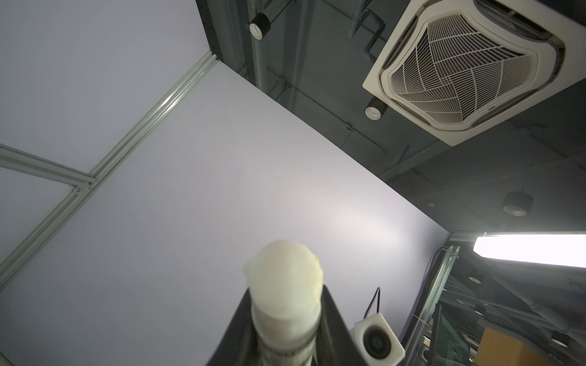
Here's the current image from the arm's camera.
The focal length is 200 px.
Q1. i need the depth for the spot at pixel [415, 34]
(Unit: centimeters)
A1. 134.5 cm

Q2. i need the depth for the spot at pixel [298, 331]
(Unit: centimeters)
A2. 6.6 cm

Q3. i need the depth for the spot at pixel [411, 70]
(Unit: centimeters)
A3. 153.3 cm

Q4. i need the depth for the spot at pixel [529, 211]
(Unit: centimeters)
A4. 170.8 cm

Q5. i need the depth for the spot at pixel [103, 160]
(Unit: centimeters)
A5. 62.9 cm

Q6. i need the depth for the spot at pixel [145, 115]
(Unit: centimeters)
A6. 67.0 cm

